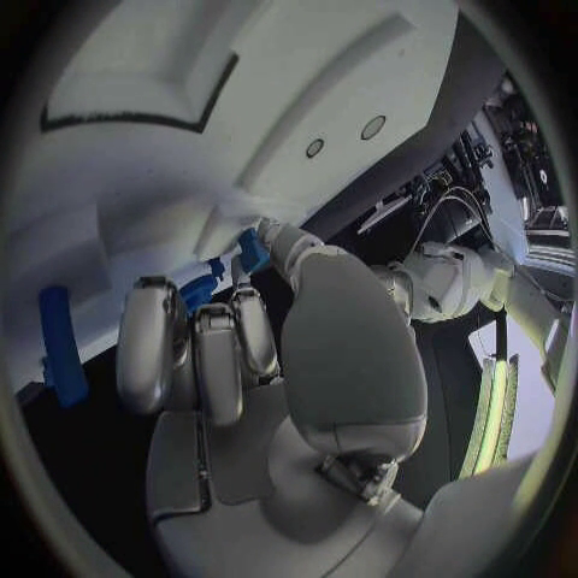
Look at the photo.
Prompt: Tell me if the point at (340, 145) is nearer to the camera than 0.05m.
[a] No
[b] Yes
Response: a

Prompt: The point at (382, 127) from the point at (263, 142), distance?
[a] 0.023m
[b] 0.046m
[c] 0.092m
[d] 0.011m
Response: c

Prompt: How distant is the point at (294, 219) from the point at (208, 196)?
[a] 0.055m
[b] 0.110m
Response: b

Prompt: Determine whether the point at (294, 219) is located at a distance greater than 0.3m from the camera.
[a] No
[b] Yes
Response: a

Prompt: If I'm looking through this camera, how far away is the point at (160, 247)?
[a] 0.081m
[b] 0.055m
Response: a

